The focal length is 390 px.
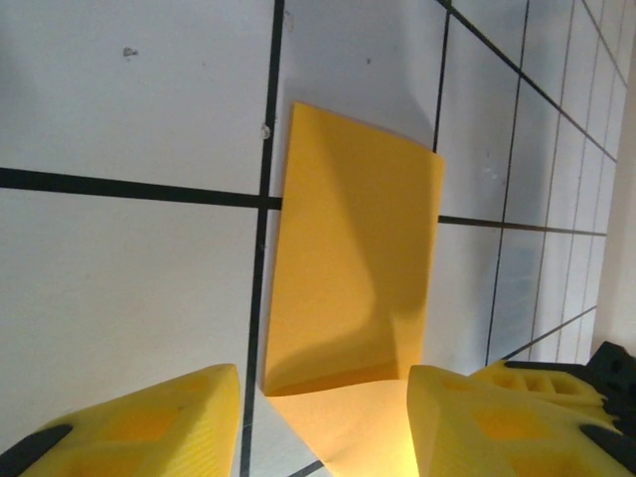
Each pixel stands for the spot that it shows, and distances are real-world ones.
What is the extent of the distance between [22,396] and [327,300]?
0.303ft

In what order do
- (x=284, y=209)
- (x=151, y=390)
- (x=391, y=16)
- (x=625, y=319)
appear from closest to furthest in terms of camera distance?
(x=151, y=390), (x=284, y=209), (x=391, y=16), (x=625, y=319)

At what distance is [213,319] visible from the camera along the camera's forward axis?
113 millimetres

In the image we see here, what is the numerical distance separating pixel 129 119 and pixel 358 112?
0.275 feet

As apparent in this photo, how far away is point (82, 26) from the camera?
82 millimetres

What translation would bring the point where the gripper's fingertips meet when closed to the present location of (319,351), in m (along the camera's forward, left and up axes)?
(0.052, 0.000, -0.007)

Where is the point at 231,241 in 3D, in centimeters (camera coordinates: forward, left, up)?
(11.4, 2.5, 0.0)

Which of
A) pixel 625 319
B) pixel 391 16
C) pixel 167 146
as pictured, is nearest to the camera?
pixel 167 146

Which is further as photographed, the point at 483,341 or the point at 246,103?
the point at 483,341

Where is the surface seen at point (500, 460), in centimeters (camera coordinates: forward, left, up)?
(5.6, -2.6, -3.2)

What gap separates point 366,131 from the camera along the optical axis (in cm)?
15.1

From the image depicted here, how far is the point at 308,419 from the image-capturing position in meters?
0.145

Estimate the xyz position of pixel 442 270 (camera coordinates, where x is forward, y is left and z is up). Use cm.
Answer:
(20.8, -6.7, -1.6)

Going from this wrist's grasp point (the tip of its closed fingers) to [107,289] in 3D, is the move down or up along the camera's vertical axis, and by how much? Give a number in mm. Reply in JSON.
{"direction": "up", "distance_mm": 23}

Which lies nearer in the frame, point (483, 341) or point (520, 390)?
point (520, 390)

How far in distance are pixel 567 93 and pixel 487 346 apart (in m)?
0.233

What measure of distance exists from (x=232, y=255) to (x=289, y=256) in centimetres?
2.2

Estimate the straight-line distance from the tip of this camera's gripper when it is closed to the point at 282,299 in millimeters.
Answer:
41

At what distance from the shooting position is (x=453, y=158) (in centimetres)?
20.3

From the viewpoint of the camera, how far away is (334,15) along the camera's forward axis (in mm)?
133

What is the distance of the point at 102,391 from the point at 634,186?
0.706 metres

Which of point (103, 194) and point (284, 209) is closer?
point (103, 194)

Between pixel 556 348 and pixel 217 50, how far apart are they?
44.3 cm

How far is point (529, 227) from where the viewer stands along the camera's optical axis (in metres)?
0.301

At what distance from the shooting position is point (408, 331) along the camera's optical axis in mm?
189

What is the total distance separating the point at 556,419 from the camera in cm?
6.6

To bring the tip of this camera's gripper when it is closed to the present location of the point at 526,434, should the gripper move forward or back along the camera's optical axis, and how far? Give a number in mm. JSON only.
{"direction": "back", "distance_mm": 25}
